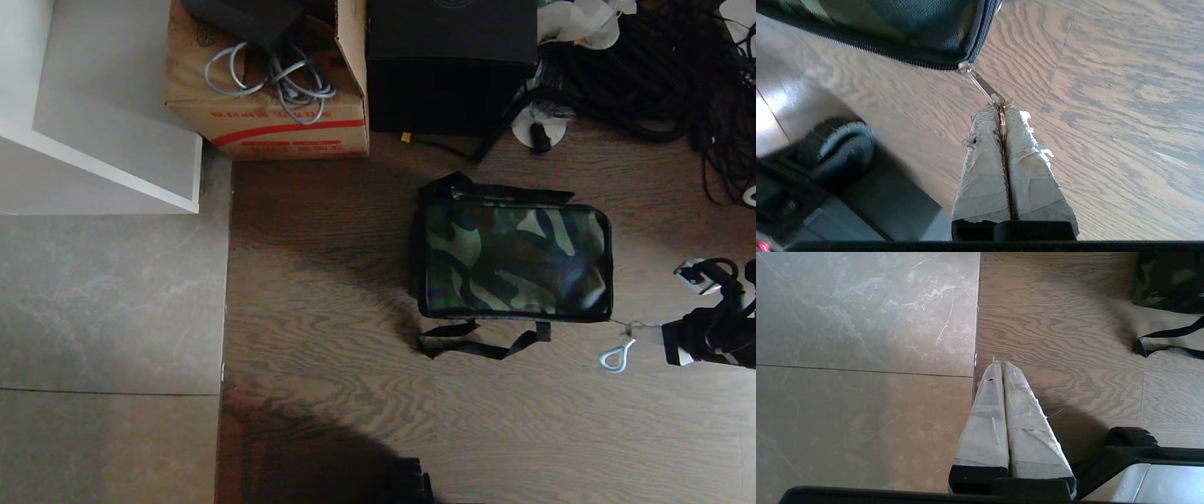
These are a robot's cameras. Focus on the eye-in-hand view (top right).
Seen from the camera, of point column 914, row 112 and point column 1103, row 173 the further one is point column 914, row 112.
The 3D distance between point column 932, row 195 and point column 1103, row 173 comes to 0.42 meters.
The distance between the lens and point column 860, row 136 is 0.48 meters.
Relative to the camera, point column 932, row 195 sits at a depth of 0.59 meters.
From the lens, point column 1191, row 74 is about 0.22 meters away.
The segment joining point column 1191, row 74 and point column 914, row 112 has a length of 0.39 meters.
Looking through the camera, point column 1091, row 183 is about 0.36 meters away.
